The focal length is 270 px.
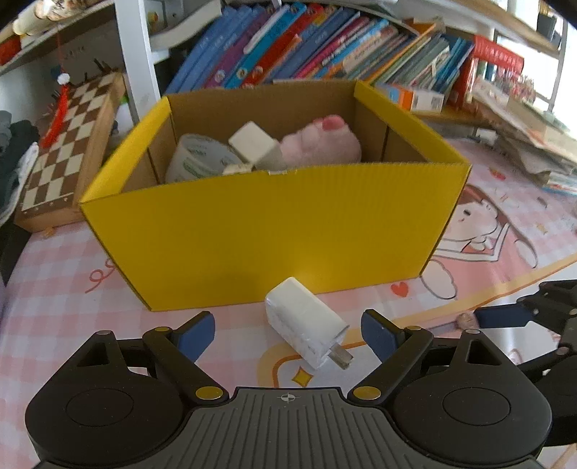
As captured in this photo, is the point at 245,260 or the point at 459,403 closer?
the point at 459,403

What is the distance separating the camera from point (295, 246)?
165 millimetres

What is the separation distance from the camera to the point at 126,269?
160 millimetres

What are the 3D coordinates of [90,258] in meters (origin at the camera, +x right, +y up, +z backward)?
(-0.223, -0.011, -0.242)

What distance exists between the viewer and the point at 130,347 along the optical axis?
0.081 meters

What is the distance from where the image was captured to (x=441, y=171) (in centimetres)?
13.6

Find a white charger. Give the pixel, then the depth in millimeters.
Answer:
(307,323), 153 millimeters

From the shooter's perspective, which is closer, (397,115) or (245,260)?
(245,260)

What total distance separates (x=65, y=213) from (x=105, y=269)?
0.120m

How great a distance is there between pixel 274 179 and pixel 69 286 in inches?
10.12

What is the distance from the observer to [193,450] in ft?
0.132

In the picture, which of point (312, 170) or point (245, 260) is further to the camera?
point (245, 260)

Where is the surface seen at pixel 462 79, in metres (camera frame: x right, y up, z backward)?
(0.388, 0.379, -0.421)

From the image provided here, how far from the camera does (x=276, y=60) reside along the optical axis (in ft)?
1.268

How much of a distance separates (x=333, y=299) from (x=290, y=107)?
22.6 centimetres

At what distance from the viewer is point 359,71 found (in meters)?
0.424

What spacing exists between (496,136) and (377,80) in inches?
12.82

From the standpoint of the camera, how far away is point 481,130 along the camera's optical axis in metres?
0.455
